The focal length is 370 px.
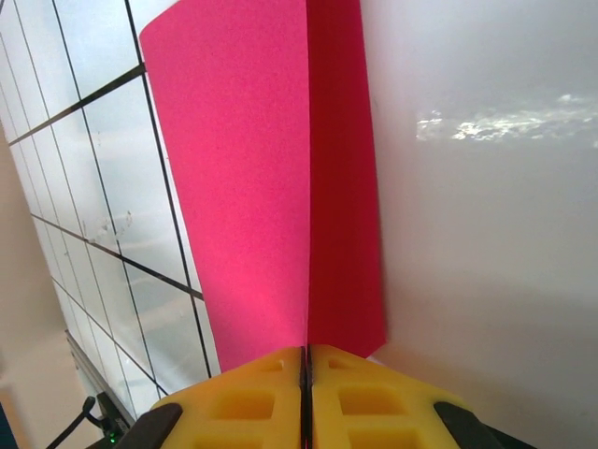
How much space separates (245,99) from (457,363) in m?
0.08

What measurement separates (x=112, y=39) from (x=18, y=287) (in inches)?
22.47

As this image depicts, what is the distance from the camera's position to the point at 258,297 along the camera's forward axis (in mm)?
127

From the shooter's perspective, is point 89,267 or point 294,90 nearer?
point 294,90

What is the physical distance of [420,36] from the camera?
66 millimetres

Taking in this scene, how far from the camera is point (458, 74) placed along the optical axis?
0.06 metres

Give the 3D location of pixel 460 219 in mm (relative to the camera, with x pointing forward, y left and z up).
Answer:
(70, -31, 2)

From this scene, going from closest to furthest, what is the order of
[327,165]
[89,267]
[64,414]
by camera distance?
1. [327,165]
2. [89,267]
3. [64,414]

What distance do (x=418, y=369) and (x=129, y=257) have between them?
20.3 cm

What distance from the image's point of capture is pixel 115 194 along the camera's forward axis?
221mm

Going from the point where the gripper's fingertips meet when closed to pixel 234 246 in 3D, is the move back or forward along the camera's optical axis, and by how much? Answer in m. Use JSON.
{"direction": "forward", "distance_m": 0.036}

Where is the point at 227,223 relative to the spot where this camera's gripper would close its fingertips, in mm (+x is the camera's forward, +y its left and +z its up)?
(35, 27, 36)

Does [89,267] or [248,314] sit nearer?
[248,314]

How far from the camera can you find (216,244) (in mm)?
139

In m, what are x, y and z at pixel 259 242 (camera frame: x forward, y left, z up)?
(0.117, 0.012, -0.005)

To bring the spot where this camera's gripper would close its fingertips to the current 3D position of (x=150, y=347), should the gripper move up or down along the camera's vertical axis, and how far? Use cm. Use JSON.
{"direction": "down", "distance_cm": 4.9}

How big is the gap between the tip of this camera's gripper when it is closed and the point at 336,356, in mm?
15

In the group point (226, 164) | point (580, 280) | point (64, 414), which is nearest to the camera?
point (580, 280)

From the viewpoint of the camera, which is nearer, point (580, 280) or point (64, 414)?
point (580, 280)

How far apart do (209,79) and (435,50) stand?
0.227 feet

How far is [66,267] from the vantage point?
433 mm

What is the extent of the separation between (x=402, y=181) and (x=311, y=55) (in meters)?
0.03

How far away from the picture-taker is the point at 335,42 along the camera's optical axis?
7.7cm

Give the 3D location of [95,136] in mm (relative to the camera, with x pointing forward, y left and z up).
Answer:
(219, 121, 55)

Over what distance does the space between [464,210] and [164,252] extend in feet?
0.51

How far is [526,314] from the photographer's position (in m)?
0.07

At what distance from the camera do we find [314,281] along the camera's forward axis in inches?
3.58
